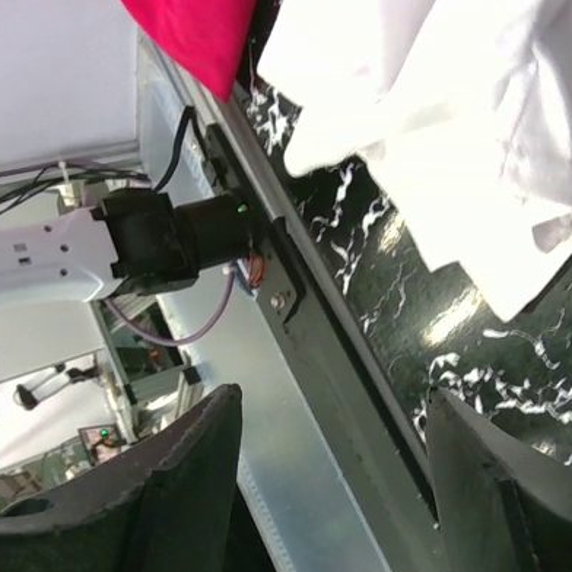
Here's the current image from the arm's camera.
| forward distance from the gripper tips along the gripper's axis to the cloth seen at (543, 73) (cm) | 9.6 |
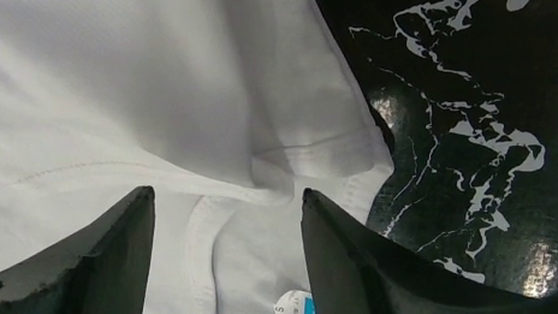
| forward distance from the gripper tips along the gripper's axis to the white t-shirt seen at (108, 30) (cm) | 4.7 |
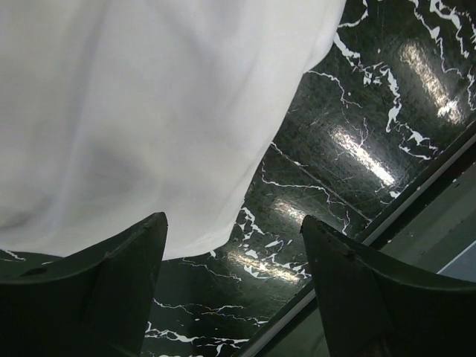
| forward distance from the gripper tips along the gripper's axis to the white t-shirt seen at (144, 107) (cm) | 3.1 |
